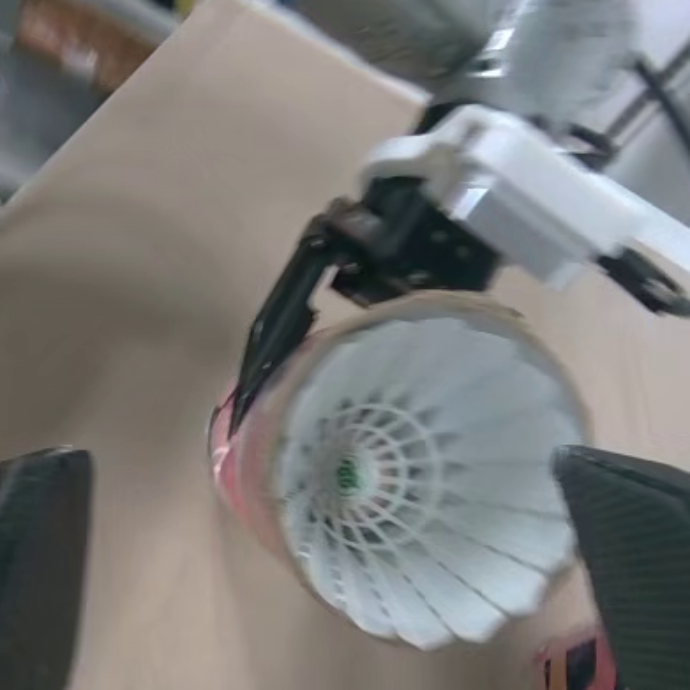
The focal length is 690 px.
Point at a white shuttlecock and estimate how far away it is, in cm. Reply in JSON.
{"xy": [426, 526], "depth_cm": 17.1}
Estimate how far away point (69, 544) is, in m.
0.09
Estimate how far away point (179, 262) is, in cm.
33.2
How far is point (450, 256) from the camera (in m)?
0.22
